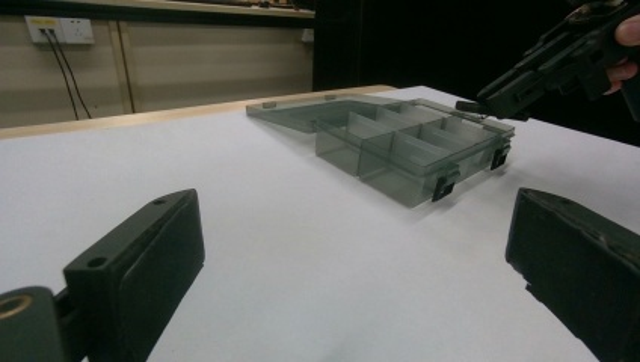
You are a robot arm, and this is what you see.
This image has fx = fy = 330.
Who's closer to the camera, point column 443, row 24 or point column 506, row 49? point column 506, row 49
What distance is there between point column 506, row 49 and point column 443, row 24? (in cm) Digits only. 24.5
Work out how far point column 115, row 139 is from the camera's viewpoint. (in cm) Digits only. 33.1
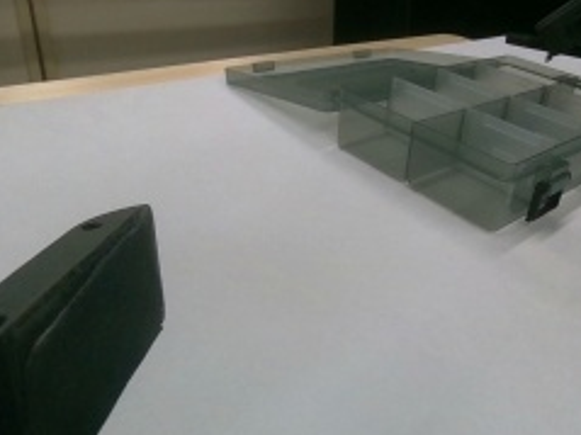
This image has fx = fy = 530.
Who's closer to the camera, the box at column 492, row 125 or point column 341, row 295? point column 341, row 295
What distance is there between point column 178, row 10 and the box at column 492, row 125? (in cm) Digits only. 144.6
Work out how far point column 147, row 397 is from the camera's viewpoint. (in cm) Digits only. 17.9
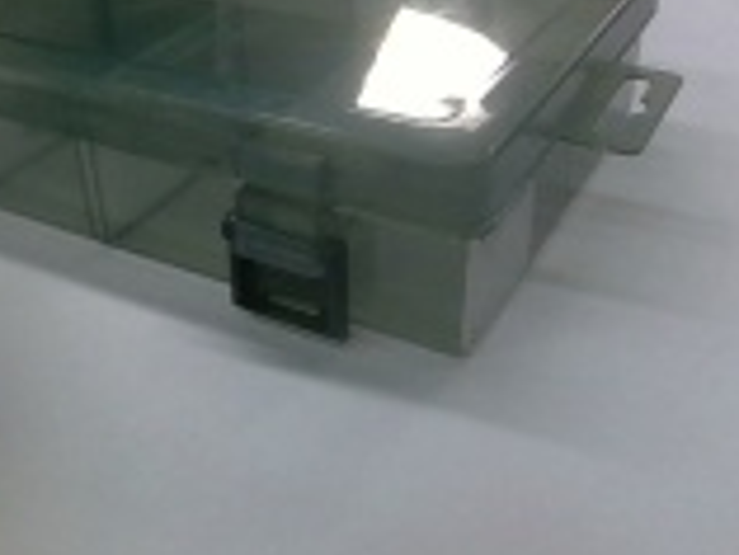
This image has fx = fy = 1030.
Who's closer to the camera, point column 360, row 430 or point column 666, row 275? point column 360, row 430
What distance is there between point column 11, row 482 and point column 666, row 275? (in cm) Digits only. 14.5
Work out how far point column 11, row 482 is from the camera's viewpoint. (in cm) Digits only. 18.9
